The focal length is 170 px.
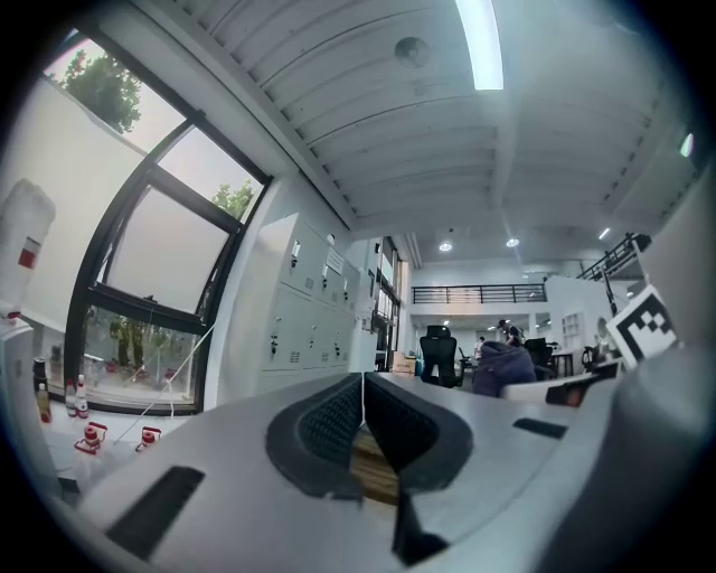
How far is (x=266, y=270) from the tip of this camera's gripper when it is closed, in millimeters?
956

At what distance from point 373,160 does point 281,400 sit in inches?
79.93

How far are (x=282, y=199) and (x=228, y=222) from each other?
506mm

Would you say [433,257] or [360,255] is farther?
[433,257]

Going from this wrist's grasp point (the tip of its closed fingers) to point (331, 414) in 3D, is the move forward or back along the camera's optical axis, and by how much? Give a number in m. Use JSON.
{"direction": "back", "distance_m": 0.039}

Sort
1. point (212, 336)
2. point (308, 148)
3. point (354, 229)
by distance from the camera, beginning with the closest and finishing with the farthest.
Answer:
point (212, 336) < point (308, 148) < point (354, 229)

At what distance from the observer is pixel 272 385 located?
0.729 meters

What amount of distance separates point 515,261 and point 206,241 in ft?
27.731

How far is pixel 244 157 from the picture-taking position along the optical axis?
3.904 feet

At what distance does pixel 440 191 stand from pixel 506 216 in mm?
910

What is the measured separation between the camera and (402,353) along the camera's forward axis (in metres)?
5.145

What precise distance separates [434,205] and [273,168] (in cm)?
193.4

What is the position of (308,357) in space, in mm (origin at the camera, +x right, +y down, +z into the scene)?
(-327, 438, 988)

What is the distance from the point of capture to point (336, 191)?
1926 mm

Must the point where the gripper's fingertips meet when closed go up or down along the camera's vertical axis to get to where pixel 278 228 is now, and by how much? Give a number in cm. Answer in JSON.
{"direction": "up", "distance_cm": 43.6}

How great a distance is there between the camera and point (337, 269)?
133.6 centimetres

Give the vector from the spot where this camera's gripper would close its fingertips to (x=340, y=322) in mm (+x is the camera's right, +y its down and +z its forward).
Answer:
(-170, 235, 1247)

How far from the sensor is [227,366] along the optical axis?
0.792 metres

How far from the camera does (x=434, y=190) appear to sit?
1.772 meters

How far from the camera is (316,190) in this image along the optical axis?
5.775 feet

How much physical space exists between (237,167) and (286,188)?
1.767 ft

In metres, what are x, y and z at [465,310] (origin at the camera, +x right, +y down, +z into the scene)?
(3.814, 0.827, 5.501)

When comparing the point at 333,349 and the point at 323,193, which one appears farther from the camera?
the point at 323,193

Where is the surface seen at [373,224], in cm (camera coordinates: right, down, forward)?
(17.8, -89.1, 227.7)

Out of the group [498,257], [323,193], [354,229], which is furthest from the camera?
[498,257]

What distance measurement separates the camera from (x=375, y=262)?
3435 millimetres

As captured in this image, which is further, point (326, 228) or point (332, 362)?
point (326, 228)
